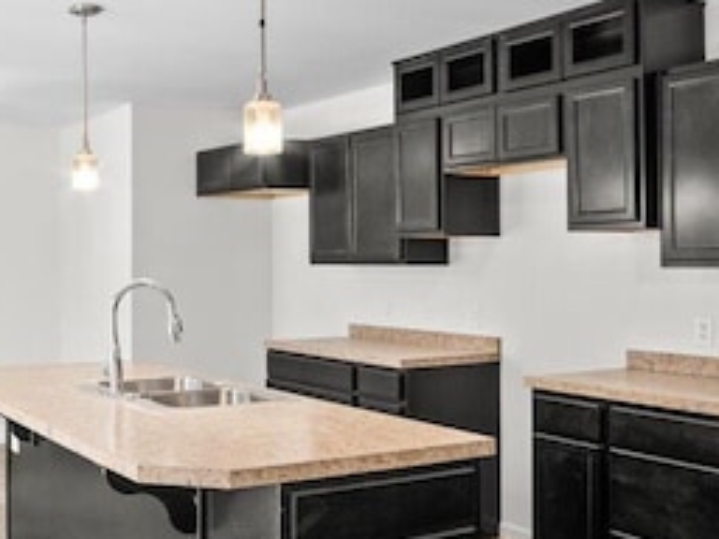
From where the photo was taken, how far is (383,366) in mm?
4970

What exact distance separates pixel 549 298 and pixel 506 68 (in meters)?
1.09

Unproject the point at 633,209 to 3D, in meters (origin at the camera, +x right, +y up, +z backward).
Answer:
(1.02, 0.23, -4.11)

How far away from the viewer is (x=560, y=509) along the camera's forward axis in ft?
13.5

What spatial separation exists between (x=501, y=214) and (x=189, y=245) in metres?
2.29

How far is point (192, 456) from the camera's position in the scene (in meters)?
2.44

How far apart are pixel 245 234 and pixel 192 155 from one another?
64 centimetres

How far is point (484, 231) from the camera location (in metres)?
5.25

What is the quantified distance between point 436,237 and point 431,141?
1.55 ft

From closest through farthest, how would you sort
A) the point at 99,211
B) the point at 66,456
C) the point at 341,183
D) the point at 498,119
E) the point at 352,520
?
the point at 352,520, the point at 66,456, the point at 498,119, the point at 341,183, the point at 99,211

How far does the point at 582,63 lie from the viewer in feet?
14.2

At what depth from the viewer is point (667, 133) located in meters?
4.03

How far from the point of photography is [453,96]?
500cm

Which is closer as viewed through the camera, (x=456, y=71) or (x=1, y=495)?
(x=456, y=71)

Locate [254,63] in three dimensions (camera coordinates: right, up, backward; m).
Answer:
(-0.55, 1.07, -5.37)

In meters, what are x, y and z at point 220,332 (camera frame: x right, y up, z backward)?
(-0.92, -0.41, -6.80)

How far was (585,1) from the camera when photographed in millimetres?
4246

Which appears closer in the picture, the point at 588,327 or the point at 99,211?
the point at 588,327

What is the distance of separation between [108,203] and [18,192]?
1.12 metres

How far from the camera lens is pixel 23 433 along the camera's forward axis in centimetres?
403

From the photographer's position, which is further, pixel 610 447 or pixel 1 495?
pixel 1 495

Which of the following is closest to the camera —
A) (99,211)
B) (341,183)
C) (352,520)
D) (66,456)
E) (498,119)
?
(352,520)

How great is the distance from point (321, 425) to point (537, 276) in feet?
7.85
